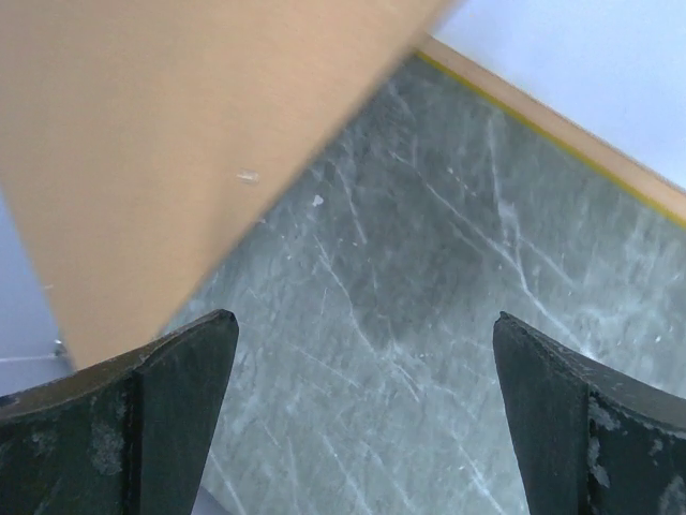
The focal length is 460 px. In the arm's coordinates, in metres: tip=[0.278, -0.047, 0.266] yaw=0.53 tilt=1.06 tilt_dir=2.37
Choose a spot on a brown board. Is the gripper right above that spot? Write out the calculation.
Brown board: at (158, 107)
Where the gripper would land: (507, 313)
Gap right in the image ≈ -0.070 m
Gap up in the image ≈ 0.072 m
Image right, in the arm's axes = (cos(yaw), sin(yaw)) = (cos(0.53), sin(0.53)) = (0.863, 0.506)
Image up, in the arm's axes = (-sin(yaw), cos(yaw)) = (-0.506, 0.863)
Move = gap right × image right + gap up × image up = -0.070 × (0.863, 0.506) + 0.072 × (-0.506, 0.863) = (-0.097, 0.027) m
New position = tip + move = (0.278, -0.047) + (-0.097, 0.027) = (0.181, -0.020) m
Distance to move = √((-0.097)² + 0.027²) = 0.101 m
Lined up (within 0.02 m)? 0.101 ≥ 0.02, so no
